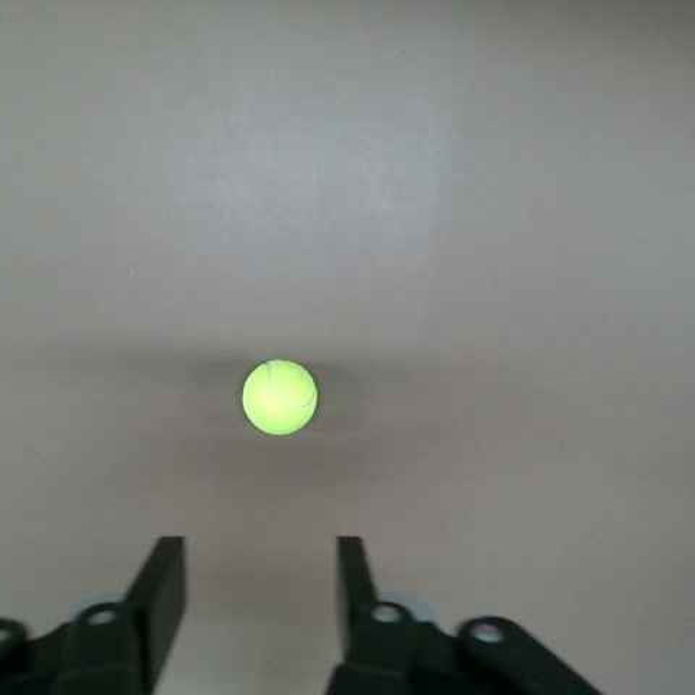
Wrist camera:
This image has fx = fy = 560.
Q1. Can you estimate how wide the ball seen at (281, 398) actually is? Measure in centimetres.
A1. ~6.0 centimetres.

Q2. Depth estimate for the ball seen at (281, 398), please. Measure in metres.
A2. ~0.438 metres.

